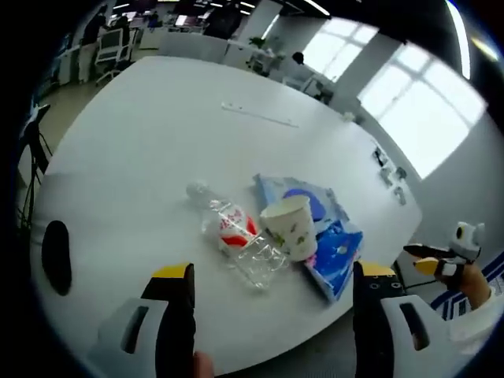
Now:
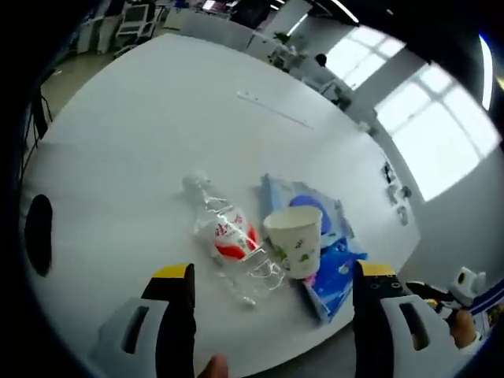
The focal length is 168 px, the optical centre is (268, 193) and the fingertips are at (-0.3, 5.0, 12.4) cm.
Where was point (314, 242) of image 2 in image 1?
[307, 224]
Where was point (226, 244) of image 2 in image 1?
[231, 235]
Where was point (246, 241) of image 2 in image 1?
[246, 231]
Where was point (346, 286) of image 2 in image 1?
[347, 264]
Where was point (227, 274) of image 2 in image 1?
[236, 264]
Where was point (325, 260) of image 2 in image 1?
[323, 243]
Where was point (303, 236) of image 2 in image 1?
[296, 220]
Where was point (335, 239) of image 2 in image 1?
[330, 223]
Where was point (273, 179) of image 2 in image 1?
[265, 178]
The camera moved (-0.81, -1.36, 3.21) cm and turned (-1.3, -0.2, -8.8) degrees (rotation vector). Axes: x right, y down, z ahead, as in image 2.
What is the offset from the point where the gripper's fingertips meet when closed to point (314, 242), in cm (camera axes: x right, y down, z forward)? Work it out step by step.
Same point in image 1: (307, 224)
Lens distortion: too large to triangulate
Estimated depth ≈ 18.6 cm
Right of the camera ≈ 5.4 cm
Down from the camera ≈ 5.7 cm
From the fingertips = (right, down, depth) − fingertips = (5.4, 5.7, 18.6) − (-0.3, 5.0, 12.4) = (5.7, 0.7, 6.2) cm
Would the fingertips close on that exact spot? no
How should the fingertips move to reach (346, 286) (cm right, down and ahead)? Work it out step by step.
Same point in image 1: (347, 264)
Lens distortion: too large to triangulate
Estimated depth ≈ 21.8 cm
Right of the camera ≈ 12.5 cm
Down from the camera ≈ 14.8 cm
From the fingertips = (right, down, depth) − fingertips = (12.5, 14.8, 21.8) − (-0.3, 5.0, 12.4) = (12.8, 9.8, 9.4) cm
Would the fingertips close on that exact spot? no
